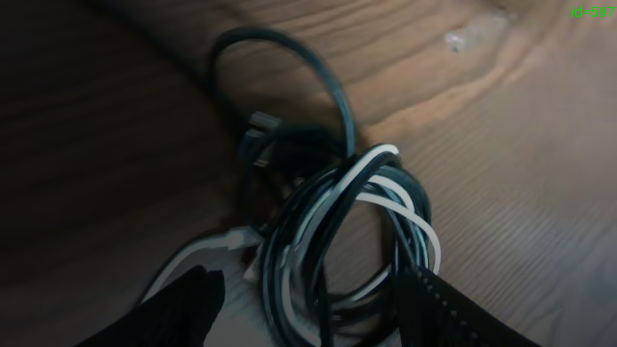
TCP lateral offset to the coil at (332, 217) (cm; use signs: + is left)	-1
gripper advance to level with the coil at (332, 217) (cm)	4
